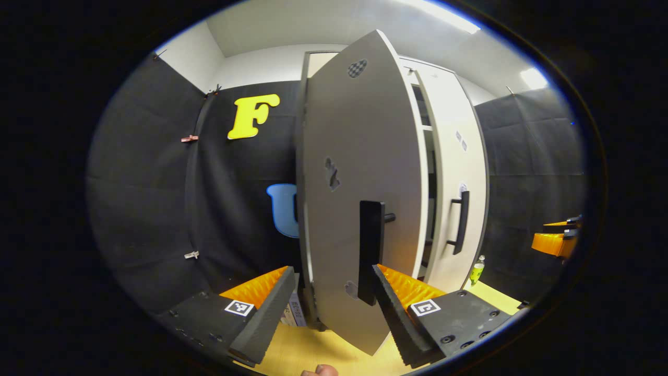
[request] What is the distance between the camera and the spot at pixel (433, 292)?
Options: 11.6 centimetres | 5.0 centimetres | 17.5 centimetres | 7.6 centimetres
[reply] 7.6 centimetres
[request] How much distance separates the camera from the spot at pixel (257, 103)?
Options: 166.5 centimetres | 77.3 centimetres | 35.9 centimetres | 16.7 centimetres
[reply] 77.3 centimetres
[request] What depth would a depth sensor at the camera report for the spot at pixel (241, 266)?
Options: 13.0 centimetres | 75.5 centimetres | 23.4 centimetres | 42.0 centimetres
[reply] 75.5 centimetres
